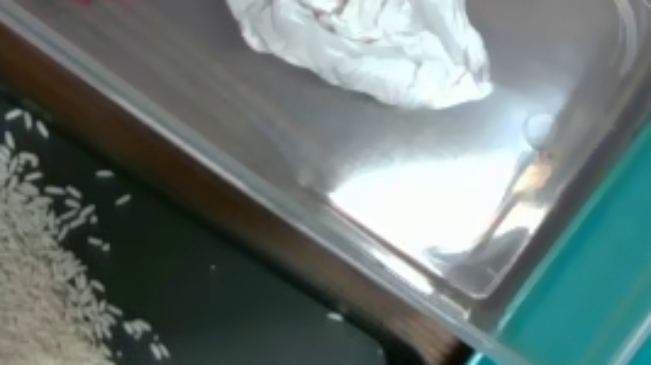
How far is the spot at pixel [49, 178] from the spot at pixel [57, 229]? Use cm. around 2 centimeters
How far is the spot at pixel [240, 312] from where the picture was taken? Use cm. around 33 centimeters
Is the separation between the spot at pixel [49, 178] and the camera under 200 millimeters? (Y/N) N
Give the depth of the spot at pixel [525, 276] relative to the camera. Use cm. around 34 centimeters
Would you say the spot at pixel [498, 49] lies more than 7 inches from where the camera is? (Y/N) Y
